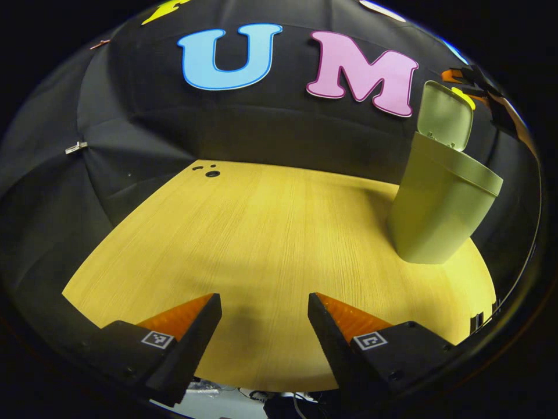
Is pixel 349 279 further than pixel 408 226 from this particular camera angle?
No

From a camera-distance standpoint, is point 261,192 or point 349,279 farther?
point 261,192

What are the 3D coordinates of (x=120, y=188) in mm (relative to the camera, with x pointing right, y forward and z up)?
(-664, 572, 110)

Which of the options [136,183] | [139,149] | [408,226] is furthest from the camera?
[136,183]

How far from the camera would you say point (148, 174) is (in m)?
0.63

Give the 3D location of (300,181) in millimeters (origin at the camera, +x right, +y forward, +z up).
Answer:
(76, 648, 111)

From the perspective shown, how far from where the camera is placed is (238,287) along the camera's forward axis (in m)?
0.28

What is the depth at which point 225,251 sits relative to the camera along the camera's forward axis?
0.35 meters

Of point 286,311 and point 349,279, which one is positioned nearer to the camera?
point 286,311

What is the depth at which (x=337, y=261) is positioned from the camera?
352 mm

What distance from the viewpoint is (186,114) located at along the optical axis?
0.52m

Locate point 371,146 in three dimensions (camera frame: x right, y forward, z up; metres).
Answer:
(0.325, 0.562, 0.252)

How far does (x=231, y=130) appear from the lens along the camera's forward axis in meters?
0.58

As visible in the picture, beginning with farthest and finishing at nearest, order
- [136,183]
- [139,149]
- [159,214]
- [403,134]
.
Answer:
[136,183] > [139,149] > [403,134] > [159,214]

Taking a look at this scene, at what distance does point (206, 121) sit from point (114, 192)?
1.682 feet

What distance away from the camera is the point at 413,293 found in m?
0.27

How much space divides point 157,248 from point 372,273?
1.482 feet

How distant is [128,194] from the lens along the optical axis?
0.61m

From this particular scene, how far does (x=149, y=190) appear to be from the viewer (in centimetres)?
67.1

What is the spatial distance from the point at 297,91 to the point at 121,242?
671 mm

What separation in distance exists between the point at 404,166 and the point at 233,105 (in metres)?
0.66

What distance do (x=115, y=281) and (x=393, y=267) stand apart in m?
0.58

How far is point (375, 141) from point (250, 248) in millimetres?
564
